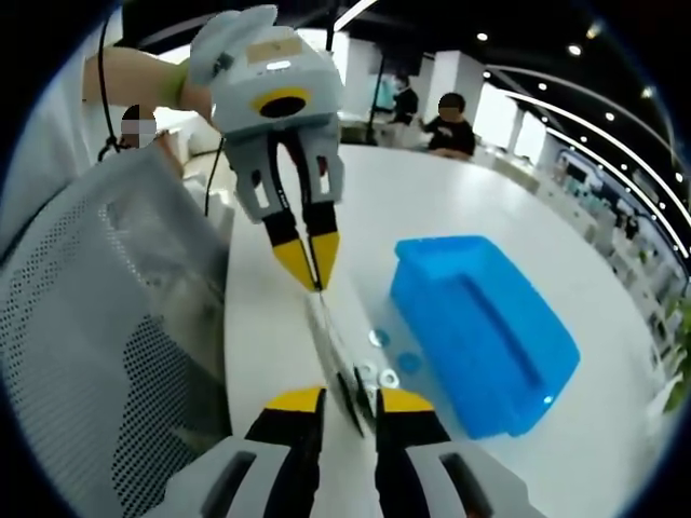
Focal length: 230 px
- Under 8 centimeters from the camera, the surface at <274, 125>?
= no
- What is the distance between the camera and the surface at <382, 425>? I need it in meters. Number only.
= 0.077
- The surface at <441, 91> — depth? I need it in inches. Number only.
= 104.3
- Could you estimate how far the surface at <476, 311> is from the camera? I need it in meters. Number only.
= 0.206
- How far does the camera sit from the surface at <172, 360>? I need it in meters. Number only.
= 0.129
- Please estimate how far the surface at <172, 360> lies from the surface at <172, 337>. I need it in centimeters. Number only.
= 2.2
